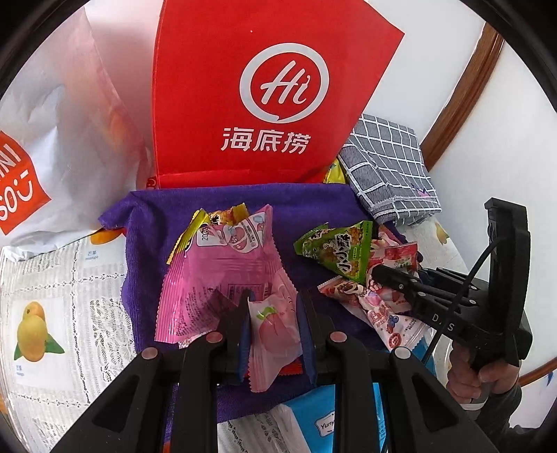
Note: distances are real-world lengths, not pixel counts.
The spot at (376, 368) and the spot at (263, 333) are 6.0cm apart.
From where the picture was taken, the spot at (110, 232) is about 18.6cm away.
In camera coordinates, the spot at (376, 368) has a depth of 6.3cm.
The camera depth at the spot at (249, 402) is 12.1cm.
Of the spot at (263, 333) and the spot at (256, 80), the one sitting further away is the spot at (256, 80).
